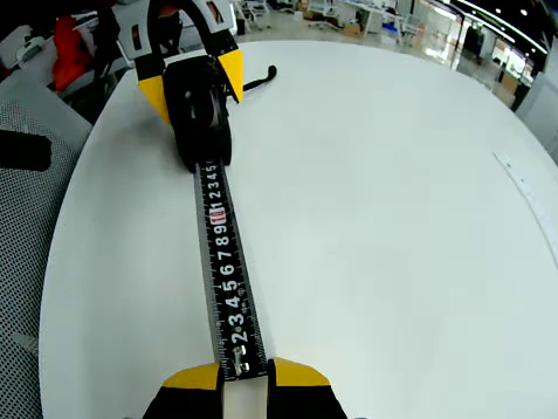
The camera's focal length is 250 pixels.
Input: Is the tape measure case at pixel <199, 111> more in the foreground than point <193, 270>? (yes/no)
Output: No.
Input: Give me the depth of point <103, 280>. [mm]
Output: 134 mm.
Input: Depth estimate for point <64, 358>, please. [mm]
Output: 96 mm.
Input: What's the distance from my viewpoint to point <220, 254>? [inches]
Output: 5.7 in.
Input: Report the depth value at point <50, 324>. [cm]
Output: 10.8 cm.
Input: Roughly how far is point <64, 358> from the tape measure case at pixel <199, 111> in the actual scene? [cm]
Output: 21.0 cm.
